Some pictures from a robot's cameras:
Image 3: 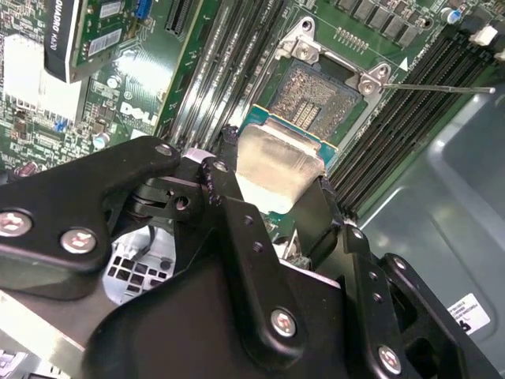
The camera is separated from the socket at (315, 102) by 202 mm.
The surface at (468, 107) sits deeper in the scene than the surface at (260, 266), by 132 mm.
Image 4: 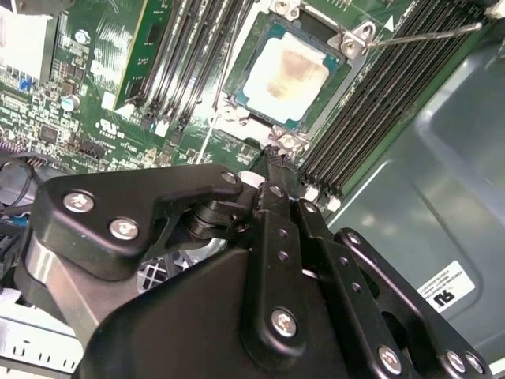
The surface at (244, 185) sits 128 mm from the camera.
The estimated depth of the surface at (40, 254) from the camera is 68 mm.
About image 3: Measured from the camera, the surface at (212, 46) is 184 mm away.
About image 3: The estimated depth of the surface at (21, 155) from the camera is 232 mm.
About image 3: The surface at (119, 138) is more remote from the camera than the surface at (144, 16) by 47 mm.
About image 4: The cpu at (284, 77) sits 191 mm from the camera.
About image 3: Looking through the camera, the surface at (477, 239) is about 166 mm away.
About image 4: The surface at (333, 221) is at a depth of 257 mm.
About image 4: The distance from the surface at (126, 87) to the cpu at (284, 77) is 93 mm.
